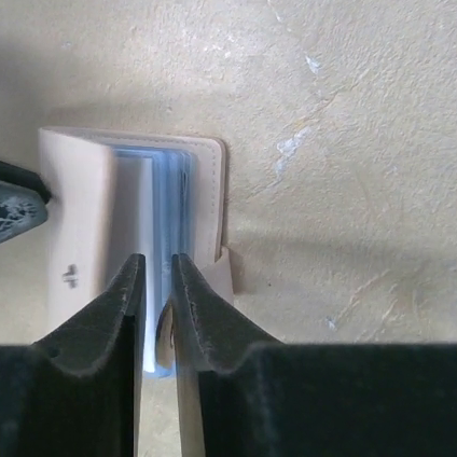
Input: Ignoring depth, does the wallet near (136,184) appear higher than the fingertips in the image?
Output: yes
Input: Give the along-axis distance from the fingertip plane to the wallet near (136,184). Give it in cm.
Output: 2.4 centimeters
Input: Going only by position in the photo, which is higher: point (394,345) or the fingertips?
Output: the fingertips
